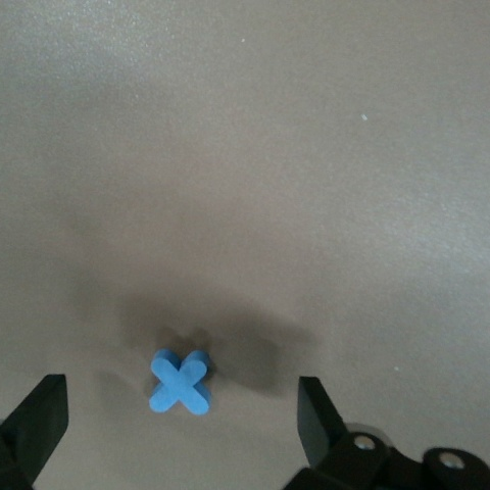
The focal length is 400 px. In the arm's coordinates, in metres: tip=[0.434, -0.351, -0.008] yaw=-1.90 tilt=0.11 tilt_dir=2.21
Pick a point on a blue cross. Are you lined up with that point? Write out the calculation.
Blue cross: at (179, 381)
Spot straight below the gripper: (182, 398)
Error right in the image ≈ -0.001 m
Error up in the image ≈ 0.011 m
Image right, in the arm's axes = (cos(yaw), sin(yaw)) = (cos(-1.90), sin(-1.90)) = (-0.323, -0.946)
Image up, in the arm's axes = (-sin(yaw), cos(yaw)) = (0.946, -0.323)
Move = error right × image right + error up × image up = -0.001 × (-0.323, -0.946) + 0.011 × (0.946, -0.323) = (0.011, -0.003) m
New position = tip + move = (0.434, -0.351) + (0.011, -0.003) = (0.445, -0.354) m
Length of the move = √(0.011² + (-0.003)²) = 0.011 m
Lined up (within 0.02 m)? 0.011 < 0.02, so yes
